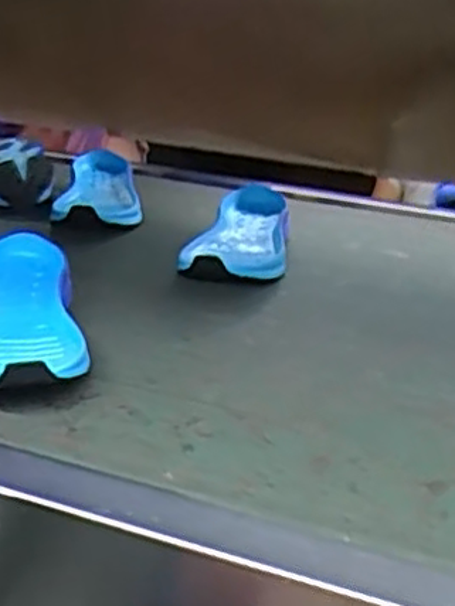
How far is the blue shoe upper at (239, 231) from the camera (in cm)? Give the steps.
Opposite edges: (177, 255), (286, 255)
Actual size ≈ 11.7 cm
Apparent size = 286 − 177 = 109 px
Focal length ≈ 850 px
Depth = focal length × actual size ÷ apparent size = 850 × 11.7 ÷ 109 = 91.2 cm
